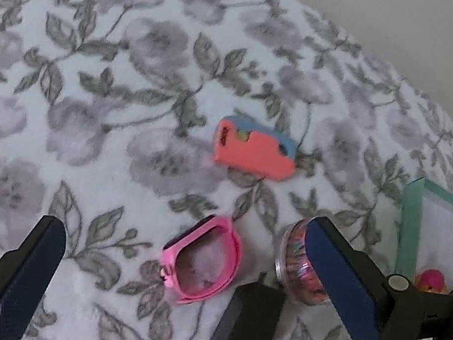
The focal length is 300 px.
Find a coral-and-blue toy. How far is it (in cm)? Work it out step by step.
Pixel: (254, 149)
Edge pixels: (247, 173), (263, 125)
Size in the image = √((263 − 247)² + (173 − 125)²) = 51 px
True size ≈ 4.2 cm
Depth = focal length × true size ÷ size in the image = 300 × 4.2 ÷ 51 = 24.7 cm
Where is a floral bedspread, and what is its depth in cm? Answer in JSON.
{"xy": [13, 102], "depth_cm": 23.0}
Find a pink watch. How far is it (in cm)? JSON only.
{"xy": [205, 260], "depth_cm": 21.0}
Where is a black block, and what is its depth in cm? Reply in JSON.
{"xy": [249, 319], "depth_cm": 16.2}
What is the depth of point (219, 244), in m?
0.217
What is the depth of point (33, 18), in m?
0.272
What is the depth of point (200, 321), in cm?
19.0
